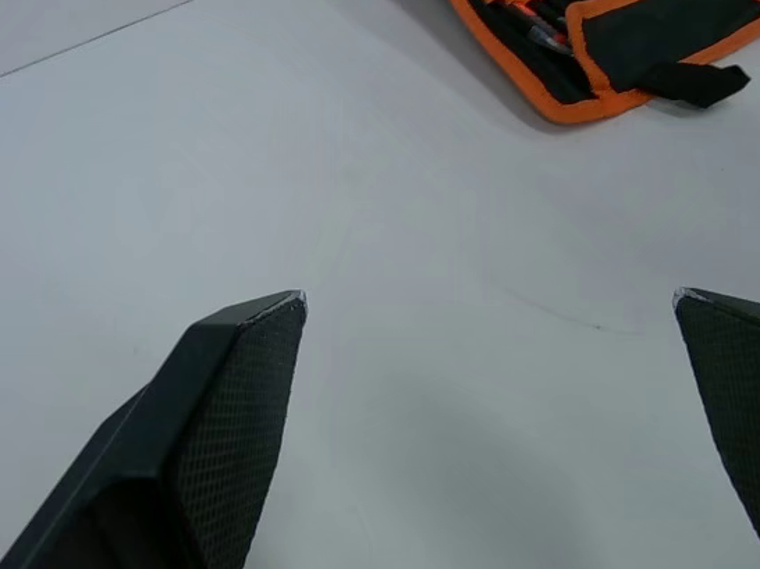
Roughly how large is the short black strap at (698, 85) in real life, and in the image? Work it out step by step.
Physical size ≈ 4.8 cm
Endpoints: (638, 82), (742, 88)
Size in the image = √((742 - 638)² + (88 - 82)²) = 104 px
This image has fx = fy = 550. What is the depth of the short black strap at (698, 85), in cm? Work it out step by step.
Depth = focal length × physical size / size in the image = 550 × 4.8 / 104 = 25.4 cm
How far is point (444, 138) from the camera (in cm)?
25.3
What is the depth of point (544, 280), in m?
0.203
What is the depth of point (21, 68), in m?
0.278
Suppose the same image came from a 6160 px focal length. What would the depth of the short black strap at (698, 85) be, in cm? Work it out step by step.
Depth = focal length × physical size / size in the image = 6160 × 4.8 / 104 = 284.3 cm
